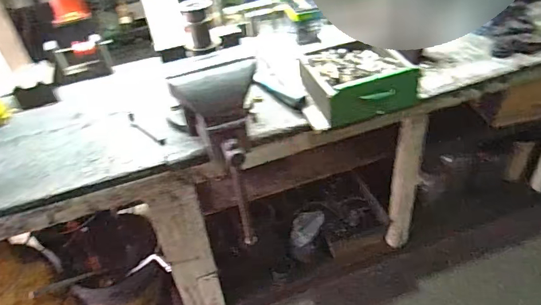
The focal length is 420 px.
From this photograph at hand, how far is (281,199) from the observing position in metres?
1.68

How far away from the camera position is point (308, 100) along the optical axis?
3.861 ft

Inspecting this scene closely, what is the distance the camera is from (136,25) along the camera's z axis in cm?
198.1

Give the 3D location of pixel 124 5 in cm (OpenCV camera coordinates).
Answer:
(-66.8, -67.1, 190.6)

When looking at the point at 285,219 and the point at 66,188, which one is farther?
the point at 285,219

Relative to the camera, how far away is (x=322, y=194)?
67.61 inches

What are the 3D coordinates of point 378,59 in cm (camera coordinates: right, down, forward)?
(30.8, -26.6, 119.2)

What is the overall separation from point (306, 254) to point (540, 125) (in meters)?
1.14

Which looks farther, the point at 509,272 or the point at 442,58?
the point at 509,272

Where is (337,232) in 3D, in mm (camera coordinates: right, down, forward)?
(280, 333, 1739)

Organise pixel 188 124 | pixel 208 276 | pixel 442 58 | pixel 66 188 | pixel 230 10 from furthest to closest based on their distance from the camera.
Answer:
pixel 230 10, pixel 208 276, pixel 442 58, pixel 188 124, pixel 66 188

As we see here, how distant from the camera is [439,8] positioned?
122.1 centimetres

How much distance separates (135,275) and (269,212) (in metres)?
0.55

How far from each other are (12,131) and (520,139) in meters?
2.00

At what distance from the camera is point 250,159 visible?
119.4cm

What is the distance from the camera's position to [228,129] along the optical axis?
3.079 ft

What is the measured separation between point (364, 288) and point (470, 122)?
2.885 feet

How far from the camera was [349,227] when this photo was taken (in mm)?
1743

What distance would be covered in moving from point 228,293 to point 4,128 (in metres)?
0.97

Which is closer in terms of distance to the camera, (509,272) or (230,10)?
(509,272)

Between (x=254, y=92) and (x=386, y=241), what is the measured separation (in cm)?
89.5

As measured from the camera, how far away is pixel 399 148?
144.5 centimetres

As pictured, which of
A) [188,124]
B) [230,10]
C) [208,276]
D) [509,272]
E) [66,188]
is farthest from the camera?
[230,10]
